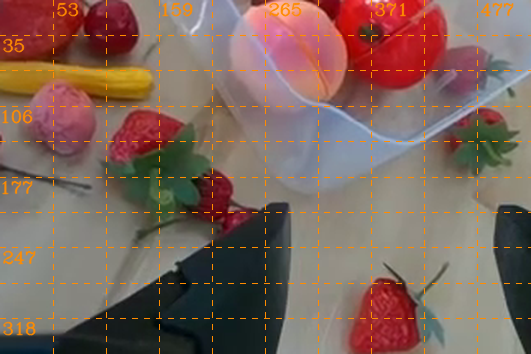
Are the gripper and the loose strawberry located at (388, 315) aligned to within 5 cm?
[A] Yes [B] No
[B] No

